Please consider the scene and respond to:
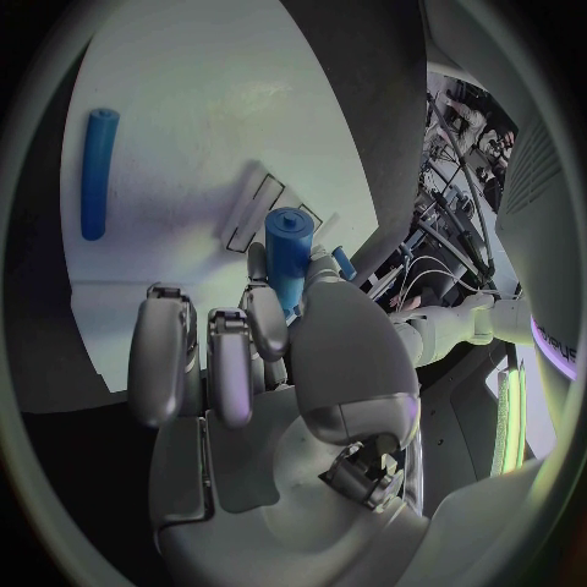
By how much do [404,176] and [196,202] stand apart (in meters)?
0.309

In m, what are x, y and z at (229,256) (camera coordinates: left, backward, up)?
(0.054, -0.142, 0.026)

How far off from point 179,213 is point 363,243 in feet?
1.056

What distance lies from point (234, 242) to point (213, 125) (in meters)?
0.069

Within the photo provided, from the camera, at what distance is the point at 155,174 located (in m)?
0.063

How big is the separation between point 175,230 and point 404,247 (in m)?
1.445

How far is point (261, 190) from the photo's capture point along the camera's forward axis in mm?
103

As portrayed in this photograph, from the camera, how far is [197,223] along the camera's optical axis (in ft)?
0.332

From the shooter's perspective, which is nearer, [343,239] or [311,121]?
[311,121]

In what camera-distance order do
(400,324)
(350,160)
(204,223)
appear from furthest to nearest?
(400,324) > (350,160) > (204,223)

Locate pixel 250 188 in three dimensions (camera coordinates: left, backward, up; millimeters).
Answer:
(27, -104, 58)

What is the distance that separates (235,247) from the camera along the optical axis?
0.405ft

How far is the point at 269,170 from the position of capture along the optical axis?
0.105m

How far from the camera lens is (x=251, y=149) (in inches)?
3.42

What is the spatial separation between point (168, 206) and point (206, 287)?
83 millimetres

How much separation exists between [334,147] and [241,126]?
0.082 metres

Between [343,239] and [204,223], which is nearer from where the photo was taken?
[204,223]

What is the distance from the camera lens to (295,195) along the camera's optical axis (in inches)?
4.67

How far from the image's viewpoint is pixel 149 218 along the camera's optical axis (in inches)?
2.97

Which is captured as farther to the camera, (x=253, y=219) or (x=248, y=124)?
(x=253, y=219)

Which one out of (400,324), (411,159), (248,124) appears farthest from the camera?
(400,324)

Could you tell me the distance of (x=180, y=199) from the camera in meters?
0.082

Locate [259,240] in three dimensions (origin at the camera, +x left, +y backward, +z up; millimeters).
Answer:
(24, -132, 35)
